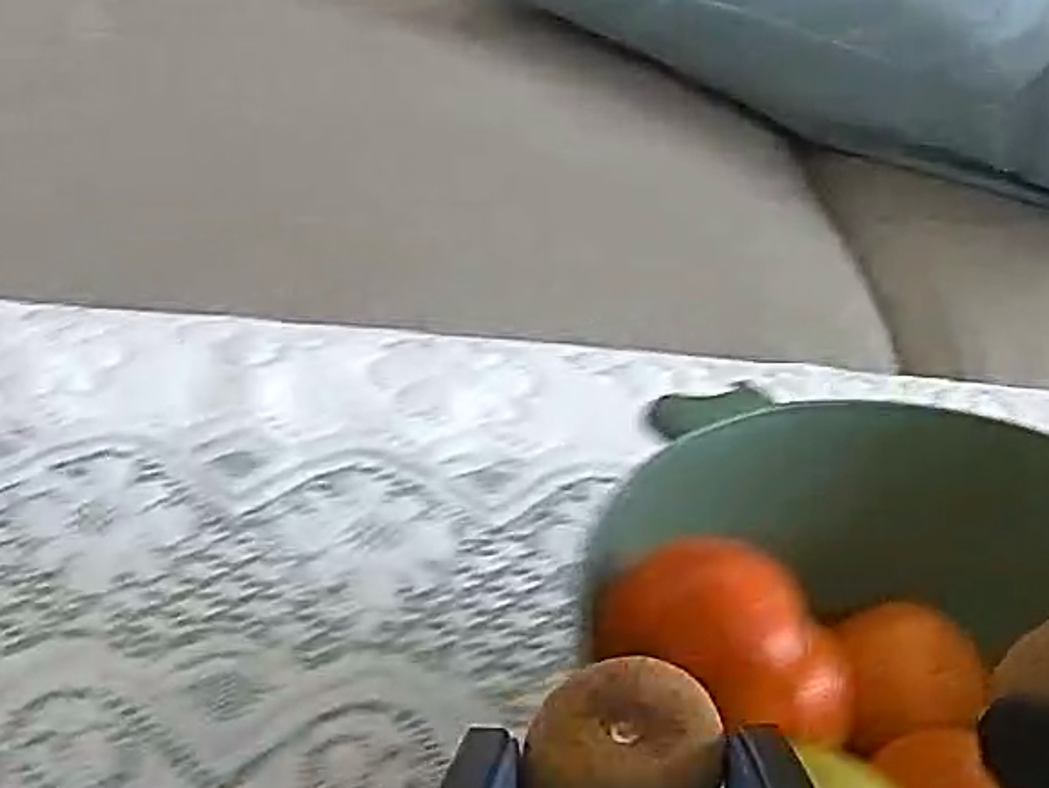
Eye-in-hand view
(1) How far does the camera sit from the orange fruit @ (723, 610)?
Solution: 259 mm
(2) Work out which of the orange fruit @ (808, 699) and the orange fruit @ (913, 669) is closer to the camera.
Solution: the orange fruit @ (808, 699)
